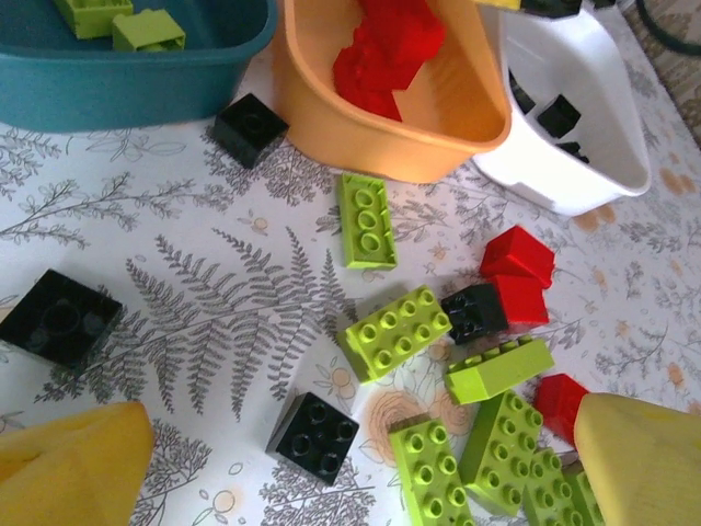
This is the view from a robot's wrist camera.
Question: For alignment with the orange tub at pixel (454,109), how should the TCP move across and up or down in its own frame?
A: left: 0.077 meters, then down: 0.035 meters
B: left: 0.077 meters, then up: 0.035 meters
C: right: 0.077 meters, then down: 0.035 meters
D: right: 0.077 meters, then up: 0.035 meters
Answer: D

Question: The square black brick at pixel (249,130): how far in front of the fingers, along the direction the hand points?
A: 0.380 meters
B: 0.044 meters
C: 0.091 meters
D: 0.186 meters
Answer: D

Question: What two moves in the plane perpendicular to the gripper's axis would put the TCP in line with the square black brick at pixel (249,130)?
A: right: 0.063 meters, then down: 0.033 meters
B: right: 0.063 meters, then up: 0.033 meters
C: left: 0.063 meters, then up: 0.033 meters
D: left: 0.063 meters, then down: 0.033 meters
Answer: C

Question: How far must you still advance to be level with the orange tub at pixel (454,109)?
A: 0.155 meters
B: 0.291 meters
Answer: B

